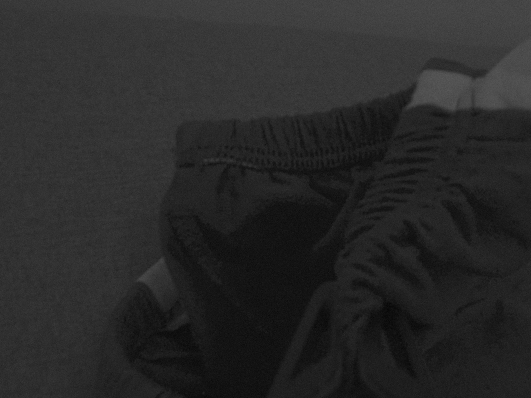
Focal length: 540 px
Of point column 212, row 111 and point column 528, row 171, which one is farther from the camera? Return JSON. {"value": "point column 212, row 111"}
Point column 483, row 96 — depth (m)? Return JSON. {"value_m": 0.111}
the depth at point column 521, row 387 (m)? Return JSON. {"value_m": 0.152}
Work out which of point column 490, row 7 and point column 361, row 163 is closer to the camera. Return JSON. {"value": "point column 361, row 163"}
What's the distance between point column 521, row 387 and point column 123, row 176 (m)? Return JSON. {"value_m": 0.163}
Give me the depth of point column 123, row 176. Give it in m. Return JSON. {"value_m": 0.219}
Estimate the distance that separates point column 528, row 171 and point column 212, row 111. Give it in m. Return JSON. {"value_m": 0.185}
